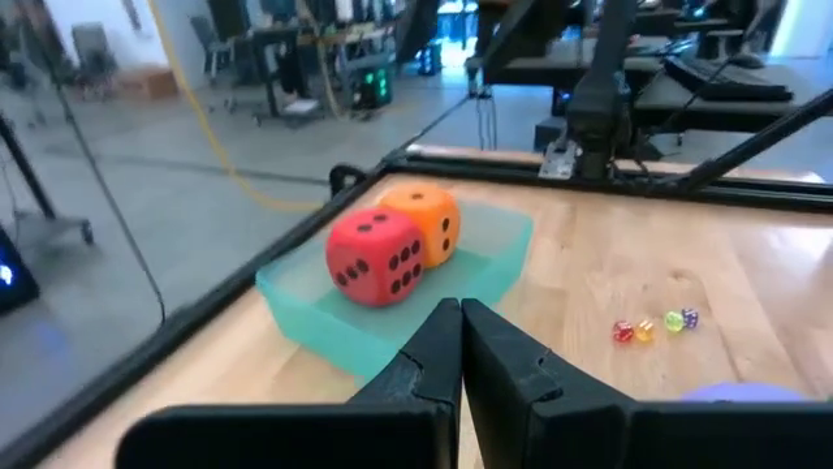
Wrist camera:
In the wrist camera image, what side-to-side and up-down translation aligns the tool tip with the purple die at (x=690, y=313)? (in centimetres) Tell me briefly.
I'd say 25.1 cm right and 15.1 cm down.
Looking at the gripper, is the red die at (x=374, y=241) off to its left or its right? Tell me briefly.
Hmm, left.
